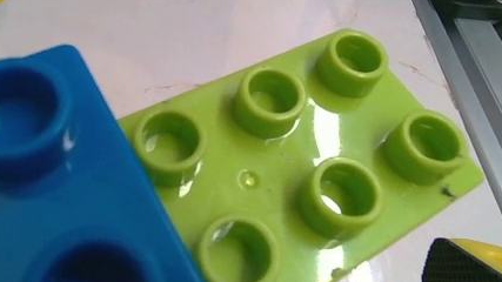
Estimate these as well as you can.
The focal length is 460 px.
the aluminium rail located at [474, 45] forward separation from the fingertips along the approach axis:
16.7 centimetres
